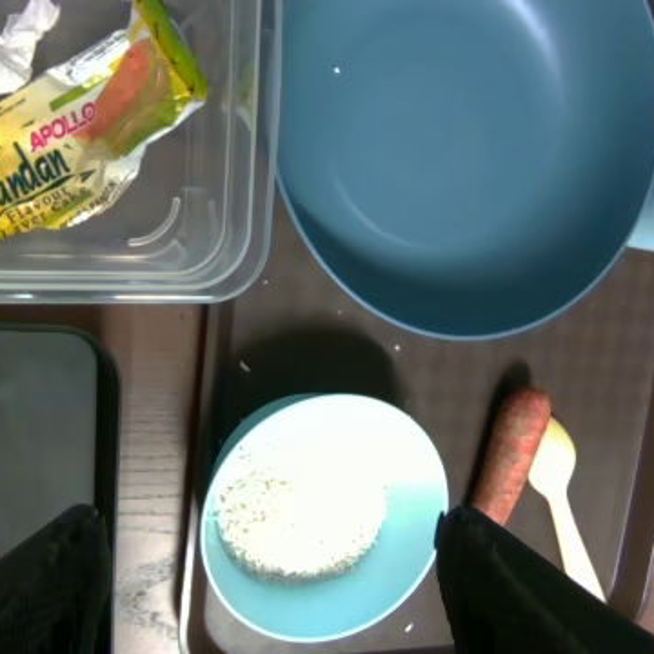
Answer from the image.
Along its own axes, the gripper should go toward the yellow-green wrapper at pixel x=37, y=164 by ninety-seven millimetres to the left and twenty-five millimetres up.
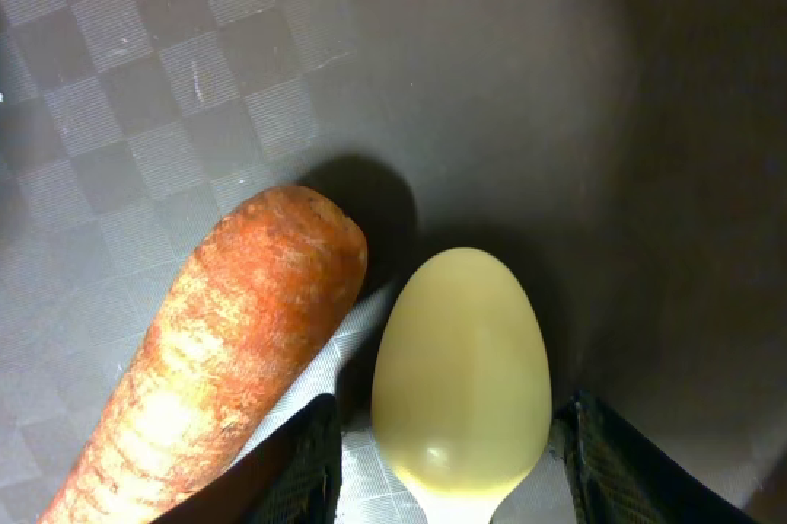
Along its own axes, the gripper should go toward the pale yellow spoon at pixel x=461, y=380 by three millimetres to the right and fifteen millimetres up.
